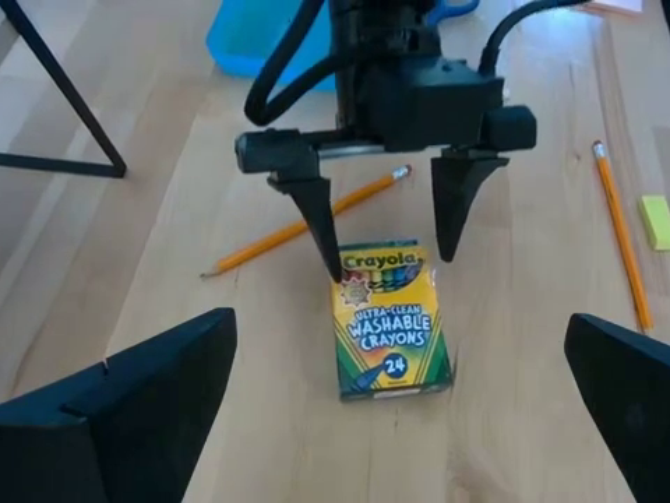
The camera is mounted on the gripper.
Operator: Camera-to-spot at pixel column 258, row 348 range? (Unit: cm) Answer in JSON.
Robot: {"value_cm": 31.5}
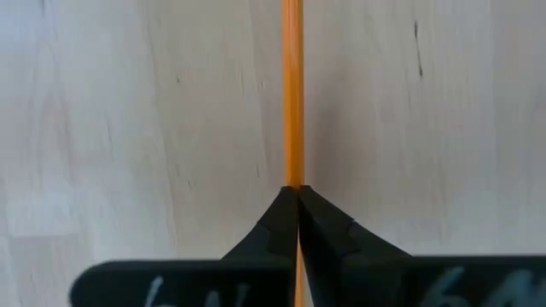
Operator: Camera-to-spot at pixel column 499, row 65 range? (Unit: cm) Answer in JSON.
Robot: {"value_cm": 10.8}
